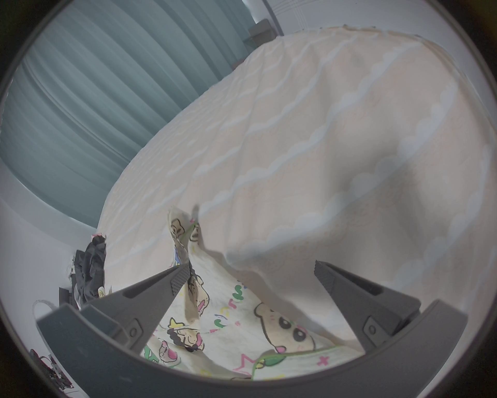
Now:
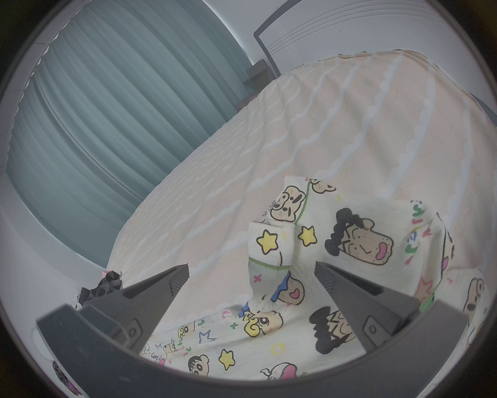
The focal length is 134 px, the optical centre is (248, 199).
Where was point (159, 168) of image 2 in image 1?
[147, 130]
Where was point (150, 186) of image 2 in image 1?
[138, 147]
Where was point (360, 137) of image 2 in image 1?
[319, 133]
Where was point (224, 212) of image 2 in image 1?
[174, 193]
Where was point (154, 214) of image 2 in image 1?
[133, 181]
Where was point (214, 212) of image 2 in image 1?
[168, 192]
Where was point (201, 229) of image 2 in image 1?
[156, 207]
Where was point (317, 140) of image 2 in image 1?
[272, 127]
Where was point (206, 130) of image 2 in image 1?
[197, 89]
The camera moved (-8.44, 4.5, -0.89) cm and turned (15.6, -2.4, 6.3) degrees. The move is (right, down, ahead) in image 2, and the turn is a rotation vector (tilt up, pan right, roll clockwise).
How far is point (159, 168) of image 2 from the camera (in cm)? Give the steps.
In image 1: (147, 130)
Lens distortion: too large to triangulate
Estimated depth ≈ 113.3 cm
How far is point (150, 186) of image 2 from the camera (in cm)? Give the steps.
In image 1: (138, 147)
Lens distortion: too large to triangulate
Estimated depth ≈ 117.8 cm
